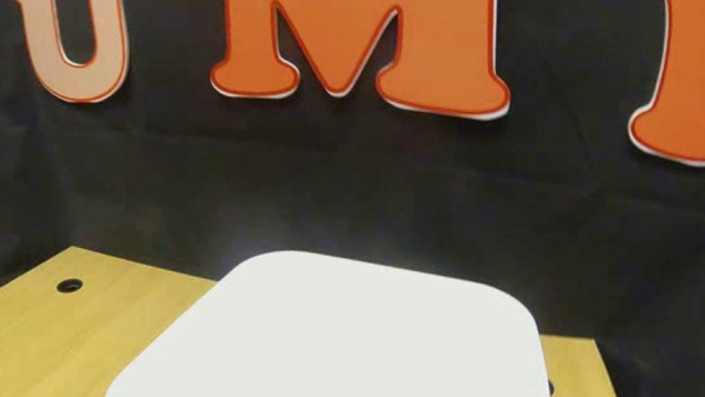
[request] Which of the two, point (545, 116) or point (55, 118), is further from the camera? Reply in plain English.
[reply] That's point (55, 118).
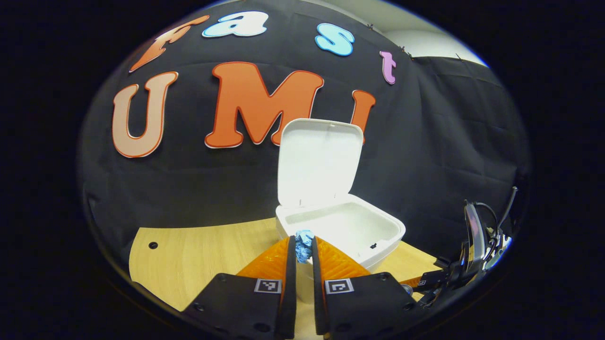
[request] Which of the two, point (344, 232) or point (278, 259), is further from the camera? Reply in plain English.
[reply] That's point (344, 232).
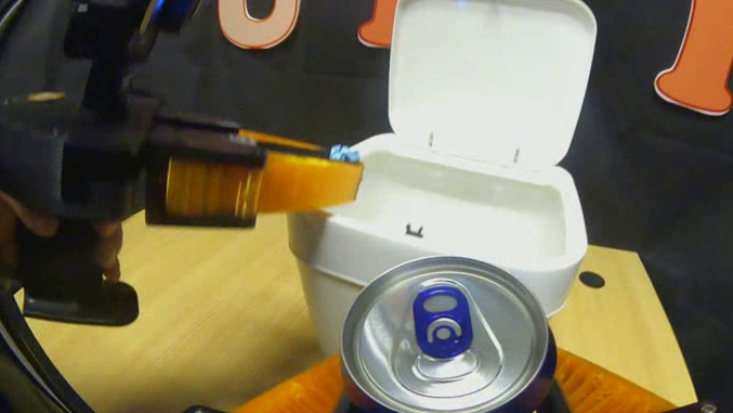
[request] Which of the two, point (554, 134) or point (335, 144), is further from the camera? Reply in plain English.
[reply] That's point (335, 144).
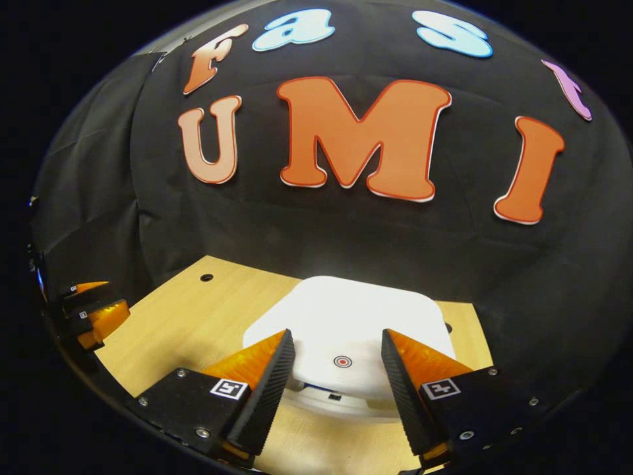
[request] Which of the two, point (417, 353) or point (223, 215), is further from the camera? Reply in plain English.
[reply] That's point (223, 215).
